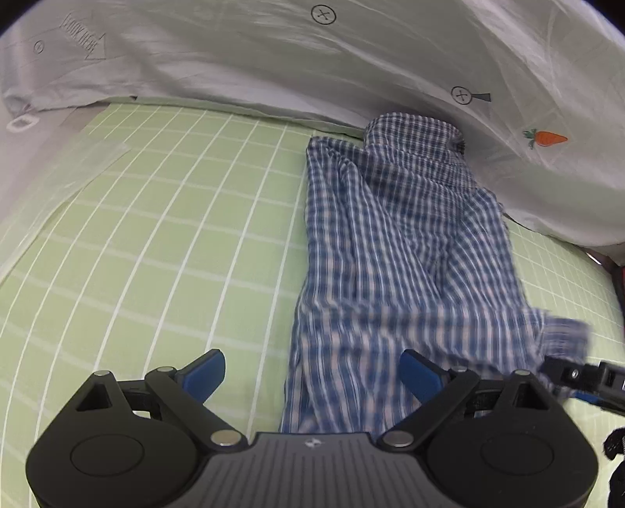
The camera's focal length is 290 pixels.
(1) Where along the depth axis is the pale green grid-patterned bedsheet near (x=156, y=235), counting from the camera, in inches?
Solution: 10.1 inches
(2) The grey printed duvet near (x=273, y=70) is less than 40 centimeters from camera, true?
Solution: yes
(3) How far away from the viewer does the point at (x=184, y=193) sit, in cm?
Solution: 29.3 centimeters
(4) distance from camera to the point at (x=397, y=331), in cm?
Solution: 21.9 centimeters
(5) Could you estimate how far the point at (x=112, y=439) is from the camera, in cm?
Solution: 5.0 centimeters
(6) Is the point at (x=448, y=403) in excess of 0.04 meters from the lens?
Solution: yes
